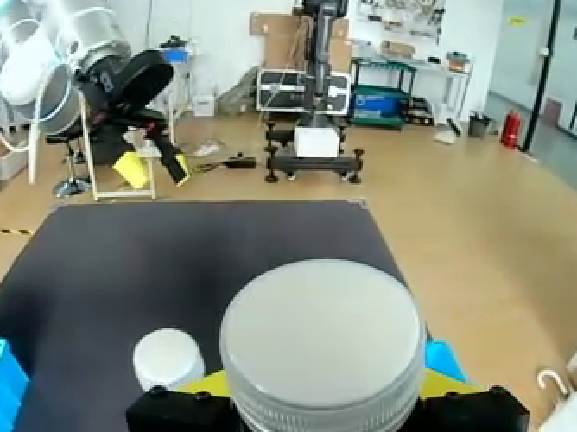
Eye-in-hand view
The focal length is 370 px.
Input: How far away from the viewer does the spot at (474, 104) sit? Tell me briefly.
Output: Along the camera's viewing axis, the spot at (474, 104) is 430.5 cm out.
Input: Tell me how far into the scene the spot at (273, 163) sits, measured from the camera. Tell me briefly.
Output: In this image, the depth of the spot at (273, 163) is roughly 253.0 cm.
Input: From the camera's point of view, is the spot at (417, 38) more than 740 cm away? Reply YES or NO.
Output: NO.
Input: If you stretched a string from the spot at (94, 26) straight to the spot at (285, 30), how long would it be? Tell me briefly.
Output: Straight-line distance, the spot at (94, 26) to the spot at (285, 30): 363.0 cm.
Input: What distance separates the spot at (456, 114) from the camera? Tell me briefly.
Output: Looking through the camera, the spot at (456, 114) is about 420.9 cm away.
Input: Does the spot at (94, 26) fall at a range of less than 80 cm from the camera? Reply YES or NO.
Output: YES.
